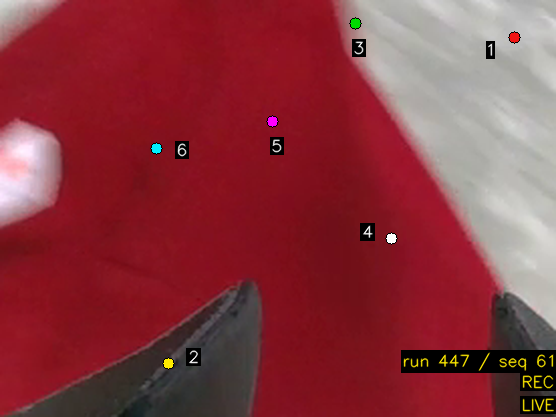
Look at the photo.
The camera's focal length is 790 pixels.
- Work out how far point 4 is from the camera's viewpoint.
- It's roughly 28.0 cm from the lens.
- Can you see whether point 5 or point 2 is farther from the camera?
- Point 5 is farther.
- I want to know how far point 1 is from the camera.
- Looks like 27.7 cm.
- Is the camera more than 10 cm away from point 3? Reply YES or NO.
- YES.
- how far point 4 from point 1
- Just about 8.6 cm.
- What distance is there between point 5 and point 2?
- 16.7 cm or so.
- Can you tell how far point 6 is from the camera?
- Roughly 26.1 cm from the viewpoint.
